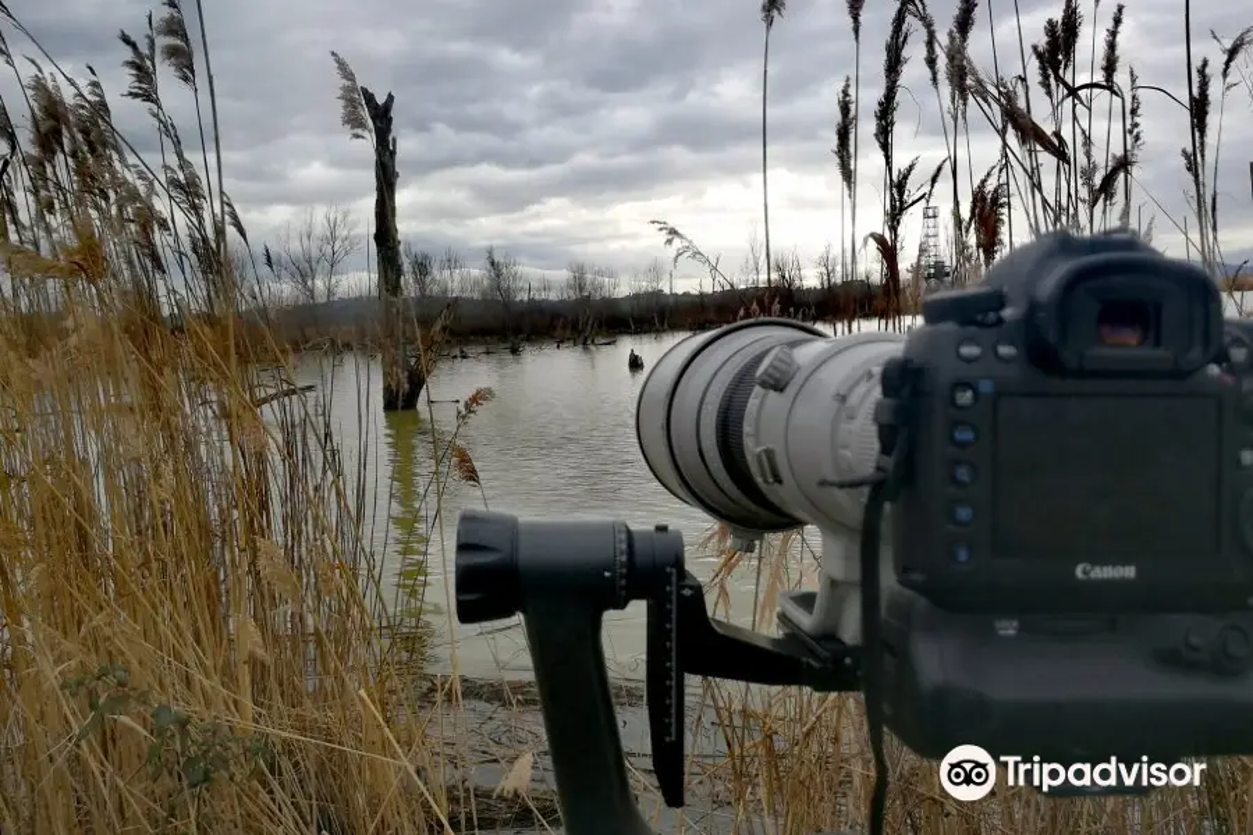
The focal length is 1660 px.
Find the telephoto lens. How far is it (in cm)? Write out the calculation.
Position in the image: (765, 422)
Edge pixels: (639, 439), (873, 408)
Span in pixels = √((873 - 639)² + (439 - 408)²) = 236 px
True span ≈ 13.8 cm
Depth = focal length · true span / span in pixels = 1660 · 13.8 / 236 = 97.1 cm
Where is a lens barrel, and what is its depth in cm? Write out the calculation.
Position in the image: (713, 419)
Edge pixels: (705, 508), (724, 327)
Span in pixels = √((724 - 705)² + (508 - 327)²) = 182 px
True span ≈ 11.3 cm
Depth = focal length · true span / span in pixels = 1660 · 11.3 / 182 = 103.1 cm
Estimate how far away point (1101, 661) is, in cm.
79.1
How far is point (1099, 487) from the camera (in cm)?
78.4
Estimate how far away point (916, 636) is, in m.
0.801
